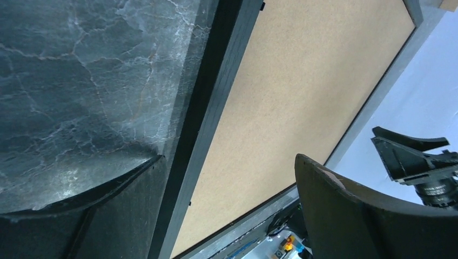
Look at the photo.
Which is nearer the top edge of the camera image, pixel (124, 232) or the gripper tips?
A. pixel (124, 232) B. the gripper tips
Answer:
B
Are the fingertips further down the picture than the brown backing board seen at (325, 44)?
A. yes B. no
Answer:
A
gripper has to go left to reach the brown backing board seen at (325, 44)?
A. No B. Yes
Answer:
A
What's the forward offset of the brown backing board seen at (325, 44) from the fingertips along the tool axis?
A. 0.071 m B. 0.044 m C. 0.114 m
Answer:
C
